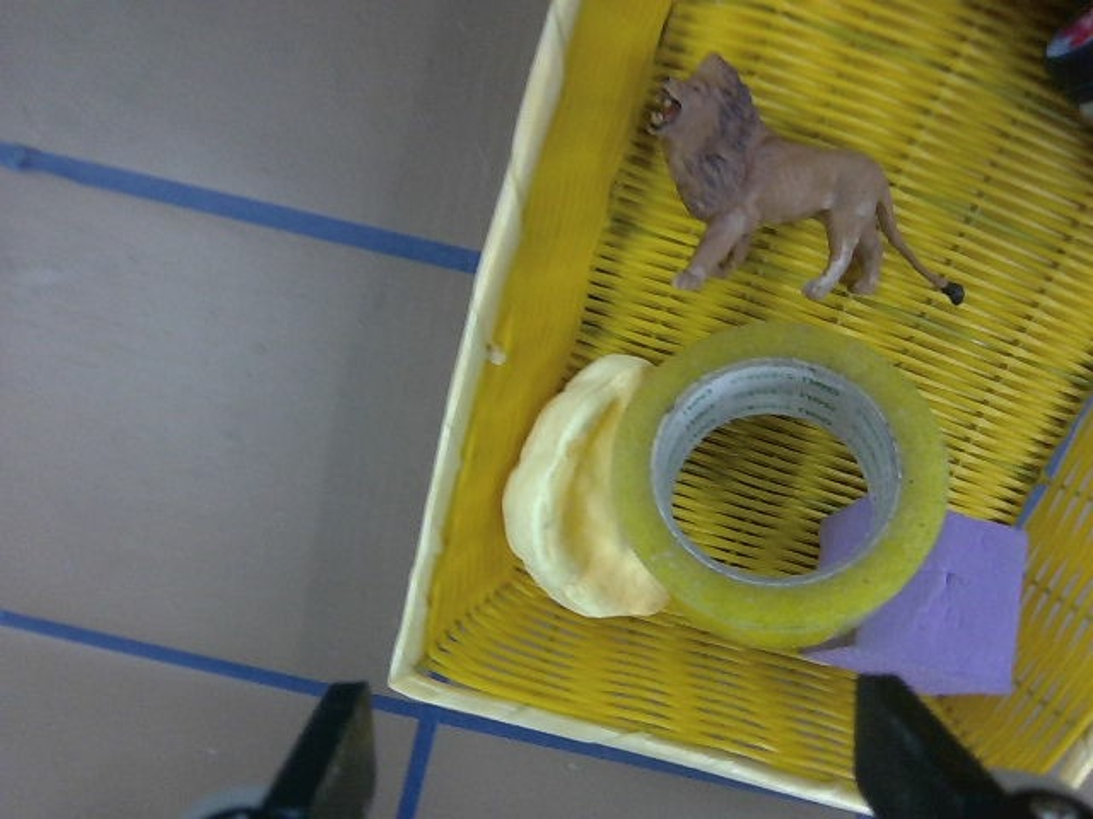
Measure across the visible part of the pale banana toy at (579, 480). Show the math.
Physical span ~ 9.7 cm
Opposite edges: (572, 380), (589, 617)
Span in pixels = sqrt((589 - 572)**2 + (617 - 380)**2) = 238 px
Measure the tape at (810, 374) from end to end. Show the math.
Physical span ~ 10.6 cm
Opposite edges: (654, 574), (906, 381)
Span in pixels = sqrt((906 - 654)**2 + (574 - 381)**2) = 317 px
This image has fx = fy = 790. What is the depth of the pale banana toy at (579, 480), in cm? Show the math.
Distance = focal length * physical span / span in pixels = 790 * 9.7 / 238 = 32.2 cm
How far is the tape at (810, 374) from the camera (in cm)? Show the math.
Distance = focal length * physical span / span in pixels = 790 * 10.6 / 317 = 26.4 cm
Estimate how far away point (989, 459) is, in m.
0.336
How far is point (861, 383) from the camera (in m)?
0.266
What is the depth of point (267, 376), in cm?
35.0
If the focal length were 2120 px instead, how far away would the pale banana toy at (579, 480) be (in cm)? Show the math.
Distance = focal length * physical span / span in pixels = 2120 * 9.7 / 238 = 86.4 cm
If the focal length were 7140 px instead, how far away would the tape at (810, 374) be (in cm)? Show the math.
Distance = focal length * physical span / span in pixels = 7140 * 10.6 / 317 = 238.8 cm
